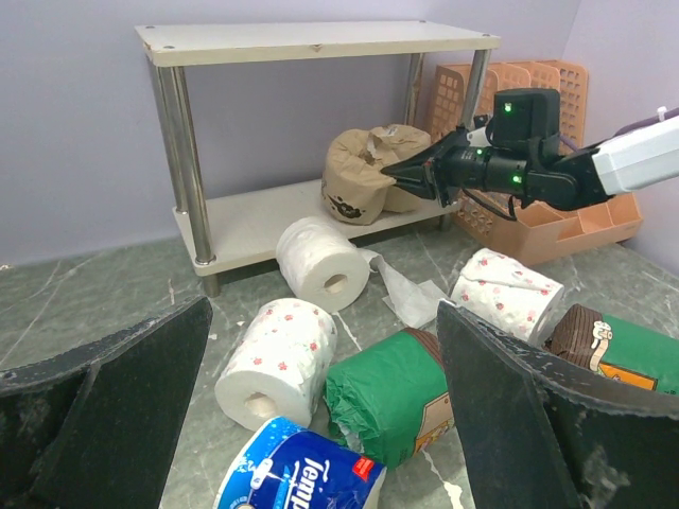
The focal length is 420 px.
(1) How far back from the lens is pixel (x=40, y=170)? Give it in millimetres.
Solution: 641 mm
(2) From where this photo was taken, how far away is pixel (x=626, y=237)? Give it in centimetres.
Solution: 83.0 cm
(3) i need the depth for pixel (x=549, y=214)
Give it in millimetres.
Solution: 733 mm
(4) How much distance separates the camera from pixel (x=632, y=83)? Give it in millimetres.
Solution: 792 mm
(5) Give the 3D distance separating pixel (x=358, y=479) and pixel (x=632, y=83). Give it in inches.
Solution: 34.8 in
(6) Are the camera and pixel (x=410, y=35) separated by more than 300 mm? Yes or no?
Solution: yes
